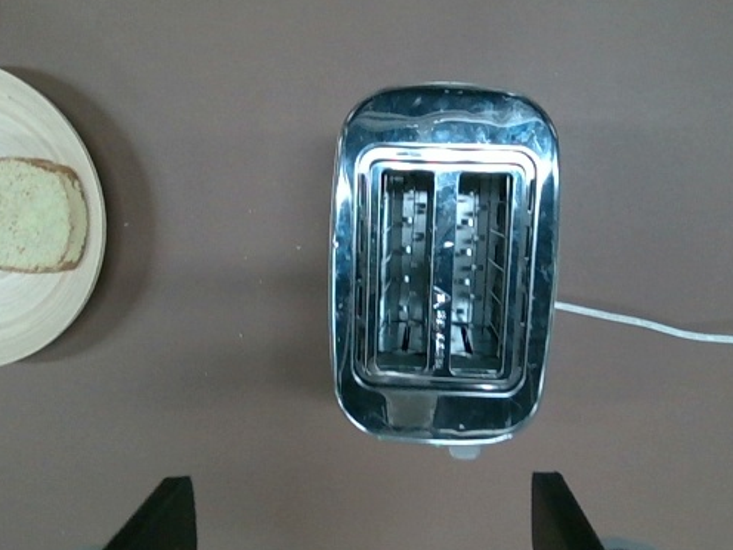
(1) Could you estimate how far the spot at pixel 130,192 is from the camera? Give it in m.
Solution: Its depth is about 0.586 meters.
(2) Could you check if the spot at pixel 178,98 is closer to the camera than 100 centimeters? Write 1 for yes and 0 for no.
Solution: 1
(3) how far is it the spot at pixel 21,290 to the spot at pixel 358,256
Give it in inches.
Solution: Just about 15.5 inches.
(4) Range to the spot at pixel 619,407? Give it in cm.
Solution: It's about 55.8 centimeters away.
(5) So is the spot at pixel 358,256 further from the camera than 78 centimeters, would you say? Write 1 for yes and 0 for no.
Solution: 0
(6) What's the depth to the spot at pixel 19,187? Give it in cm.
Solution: Roughly 55.6 centimeters from the viewpoint.
